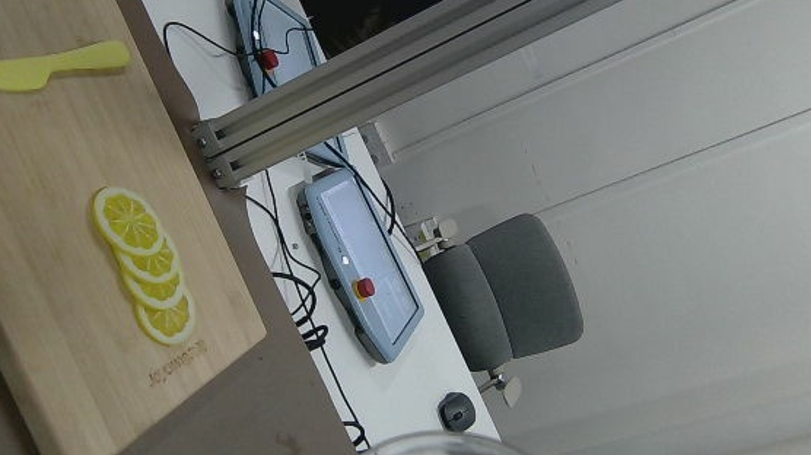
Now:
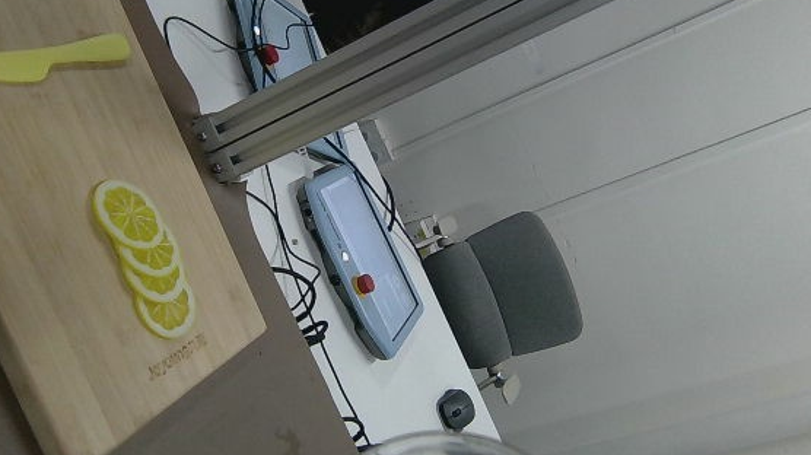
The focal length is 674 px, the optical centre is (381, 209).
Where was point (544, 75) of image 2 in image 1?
[544, 77]
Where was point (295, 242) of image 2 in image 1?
[295, 247]
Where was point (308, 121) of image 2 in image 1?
[308, 126]
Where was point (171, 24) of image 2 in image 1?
[170, 29]
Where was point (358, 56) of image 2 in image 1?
[356, 61]
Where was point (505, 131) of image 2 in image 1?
[505, 134]
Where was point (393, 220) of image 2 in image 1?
[393, 224]
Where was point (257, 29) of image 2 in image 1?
[256, 34]
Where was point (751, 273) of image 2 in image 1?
[752, 274]
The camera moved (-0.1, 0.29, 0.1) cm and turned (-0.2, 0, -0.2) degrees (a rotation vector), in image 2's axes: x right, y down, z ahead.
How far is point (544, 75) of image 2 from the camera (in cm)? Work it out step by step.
Match in image 1: (544, 77)
Lens distortion: small
Corrected for the turn = (544, 77) rotated by (0.2, 0, 0.2) degrees = (545, 75)
Parallax in x = 545 - 544 = 1 px, too small to triangulate
Estimated depth ≈ 239.3 cm
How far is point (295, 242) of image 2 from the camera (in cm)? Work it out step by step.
Match in image 1: (295, 247)
Lens distortion: small
Corrected for the turn = (295, 247) rotated by (0.2, 0, 0.2) degrees = (295, 244)
Parallax in y = 244 - 242 = 2 px, too small to triangulate
Estimated depth ≈ 94.4 cm
